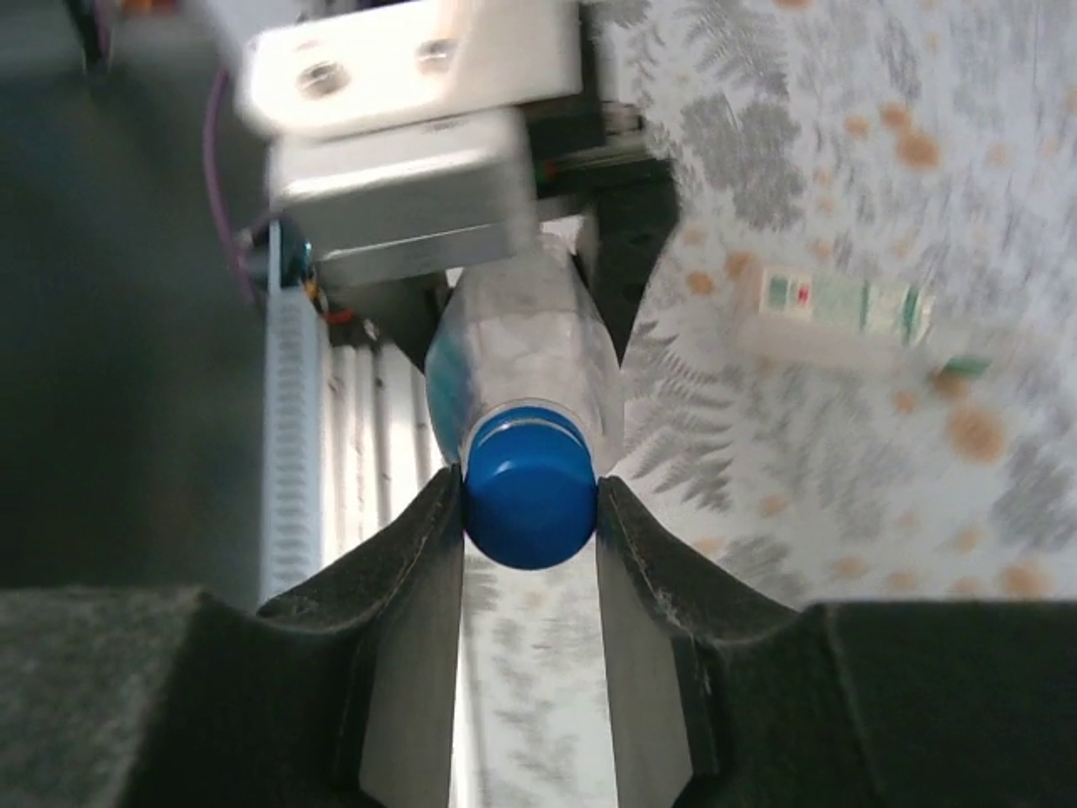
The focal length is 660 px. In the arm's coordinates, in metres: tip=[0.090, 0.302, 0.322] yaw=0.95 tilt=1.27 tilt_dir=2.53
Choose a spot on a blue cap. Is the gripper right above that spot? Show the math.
Blue cap: pixel (530, 492)
Going straight down, the gripper lands at: (534, 486)
Gap right in the picture ~ 0.000 m
Gap up in the picture ~ -0.006 m
Picture right, in the arm's axes = (cos(yaw), sin(yaw)) = (cos(0.95), sin(0.95)) = (0.582, 0.813)
Picture up, in the arm's axes = (-sin(yaw), cos(yaw)) = (-0.813, 0.582)
Move = gap right * picture right + gap up * picture up = 0.000 * (0.582, 0.813) + (-0.006) * (-0.813, 0.582) = (0.005, -0.003) m
Goal = tip + move = (0.090, 0.302) + (0.005, -0.003) = (0.095, 0.299) m
Length of the move = sqrt(0.005**2 + (-0.003)**2) = 0.006 m
Lined up (within 0.02 m)? 0.006 < 0.02, so yes
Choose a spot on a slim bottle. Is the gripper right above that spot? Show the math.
Slim bottle: pixel (842, 310)
Going straight down, the gripper lands at: (534, 486)
Gap right in the picture ~ 0.199 m
Gap up in the picture ~ 0.194 m
Picture right, in the arm's axes = (cos(yaw), sin(yaw)) = (cos(0.95), sin(0.95)) = (0.582, 0.813)
Picture up, in the arm's axes = (-sin(yaw), cos(yaw)) = (-0.813, 0.582)
Move = gap right * picture right + gap up * picture up = 0.199 * (0.582, 0.813) + 0.194 * (-0.813, 0.582) = (-0.042, 0.275) m
Goal = tip + move = (0.090, 0.302) + (-0.042, 0.275) = (0.048, 0.577) m
Length of the move = sqrt((-0.042)**2 + 0.275**2) = 0.278 m
Lined up (within 0.02 m)? 0.278 >= 0.02, so no
